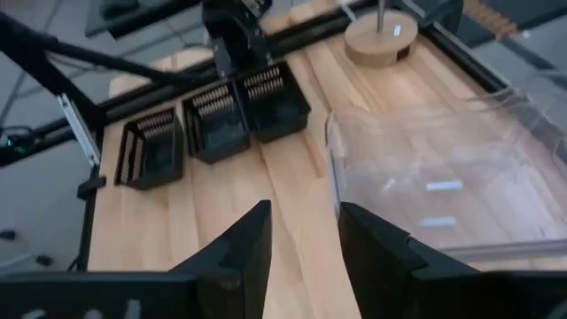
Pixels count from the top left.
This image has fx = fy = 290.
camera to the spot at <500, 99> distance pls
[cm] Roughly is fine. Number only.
46
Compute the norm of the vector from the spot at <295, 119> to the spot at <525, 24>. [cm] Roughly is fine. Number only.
204
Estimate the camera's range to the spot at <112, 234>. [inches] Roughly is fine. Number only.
19
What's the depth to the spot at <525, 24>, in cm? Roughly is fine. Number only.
171
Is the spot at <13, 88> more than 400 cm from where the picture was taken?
No
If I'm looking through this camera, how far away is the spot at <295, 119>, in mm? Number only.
487
